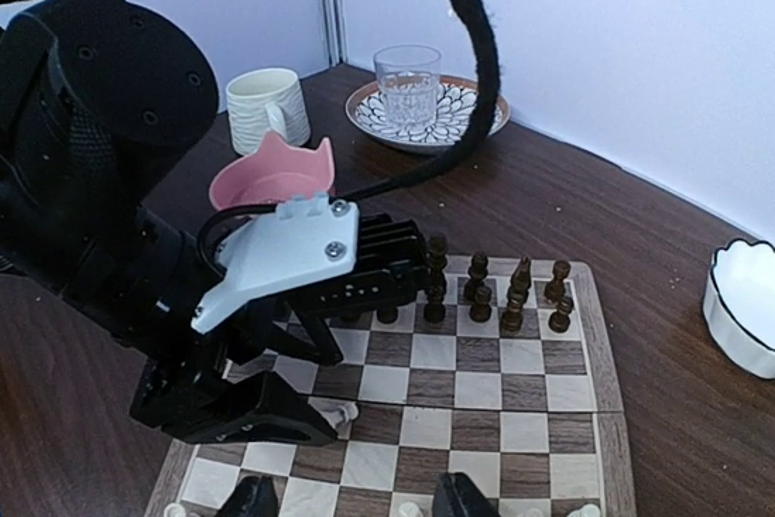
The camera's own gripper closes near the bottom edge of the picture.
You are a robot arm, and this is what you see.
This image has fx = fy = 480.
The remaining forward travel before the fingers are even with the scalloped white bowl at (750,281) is 23.3 cm.
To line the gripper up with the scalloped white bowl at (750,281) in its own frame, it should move 37.5 cm right and 8.2 cm down.
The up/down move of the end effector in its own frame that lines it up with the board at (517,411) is 12.1 cm down.
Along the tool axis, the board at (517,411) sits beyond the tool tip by 14.8 cm.
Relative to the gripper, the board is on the right.
